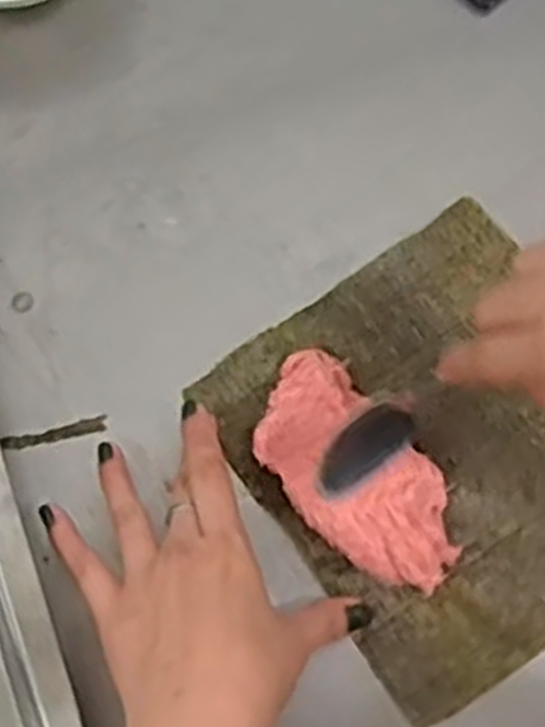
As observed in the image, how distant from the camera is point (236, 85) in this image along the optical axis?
0.566 m

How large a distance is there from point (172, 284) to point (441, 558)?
0.634ft

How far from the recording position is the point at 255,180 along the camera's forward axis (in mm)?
545

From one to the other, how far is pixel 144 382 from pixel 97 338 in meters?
0.034

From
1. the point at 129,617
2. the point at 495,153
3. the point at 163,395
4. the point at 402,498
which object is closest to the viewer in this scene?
the point at 129,617

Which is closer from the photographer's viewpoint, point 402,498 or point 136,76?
point 402,498

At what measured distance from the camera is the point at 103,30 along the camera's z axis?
59.2cm

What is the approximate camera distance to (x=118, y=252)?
53.1 centimetres

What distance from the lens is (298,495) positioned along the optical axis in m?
0.472

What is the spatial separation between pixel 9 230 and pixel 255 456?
0.590 feet

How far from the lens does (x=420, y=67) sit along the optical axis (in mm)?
581

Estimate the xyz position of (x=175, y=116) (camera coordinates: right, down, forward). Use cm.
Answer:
(-5.3, -13.5, 56.0)

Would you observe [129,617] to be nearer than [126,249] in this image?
Yes

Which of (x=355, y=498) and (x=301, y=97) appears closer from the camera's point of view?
(x=355, y=498)

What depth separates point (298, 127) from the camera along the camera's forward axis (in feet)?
1.825

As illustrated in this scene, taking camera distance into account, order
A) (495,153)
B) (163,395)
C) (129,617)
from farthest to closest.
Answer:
1. (495,153)
2. (163,395)
3. (129,617)

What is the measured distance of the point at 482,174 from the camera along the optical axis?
546 mm

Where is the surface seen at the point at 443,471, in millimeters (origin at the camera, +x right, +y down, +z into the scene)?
(82, 52, 493)

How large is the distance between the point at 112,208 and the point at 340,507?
201mm

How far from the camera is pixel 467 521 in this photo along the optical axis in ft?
1.593

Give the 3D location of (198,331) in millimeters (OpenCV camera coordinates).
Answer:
(-37, -16, 518)

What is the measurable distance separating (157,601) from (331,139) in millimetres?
274

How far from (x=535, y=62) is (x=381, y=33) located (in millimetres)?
91
